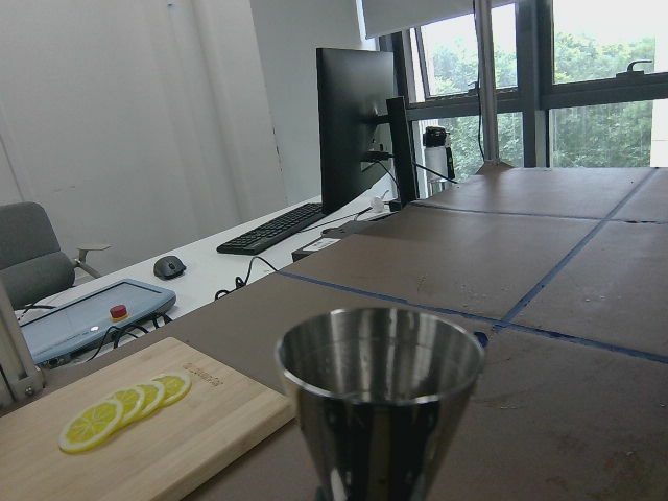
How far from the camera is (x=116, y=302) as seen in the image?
1.008m

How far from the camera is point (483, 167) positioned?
130.7 centimetres

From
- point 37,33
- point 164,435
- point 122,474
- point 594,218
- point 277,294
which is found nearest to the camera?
point 122,474

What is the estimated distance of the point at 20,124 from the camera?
2165 mm

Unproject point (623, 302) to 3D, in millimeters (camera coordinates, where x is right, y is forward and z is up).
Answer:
(329, 552, -56)

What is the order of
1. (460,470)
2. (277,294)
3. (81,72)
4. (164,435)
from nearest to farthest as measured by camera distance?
(460,470)
(164,435)
(277,294)
(81,72)

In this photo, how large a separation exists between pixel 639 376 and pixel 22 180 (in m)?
2.481

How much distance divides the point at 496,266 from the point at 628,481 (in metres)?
0.400

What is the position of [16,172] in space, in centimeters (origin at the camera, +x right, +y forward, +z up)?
(-143.1, 217.3, 36.2)

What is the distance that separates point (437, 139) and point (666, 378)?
3.182 feet

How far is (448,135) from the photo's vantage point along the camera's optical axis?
129.4cm

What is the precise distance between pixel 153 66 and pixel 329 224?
1761mm

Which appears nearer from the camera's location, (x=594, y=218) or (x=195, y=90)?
(x=594, y=218)

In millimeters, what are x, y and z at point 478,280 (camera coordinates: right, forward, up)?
(197, 666, -37)

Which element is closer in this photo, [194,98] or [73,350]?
[73,350]

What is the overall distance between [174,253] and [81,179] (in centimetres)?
130.7

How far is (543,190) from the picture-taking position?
105.1 cm

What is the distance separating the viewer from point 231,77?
2.380 meters

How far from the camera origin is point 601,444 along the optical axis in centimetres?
35.9

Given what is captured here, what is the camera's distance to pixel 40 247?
2.108 meters

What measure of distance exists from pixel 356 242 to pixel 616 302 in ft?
1.483

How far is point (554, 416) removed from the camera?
0.393m
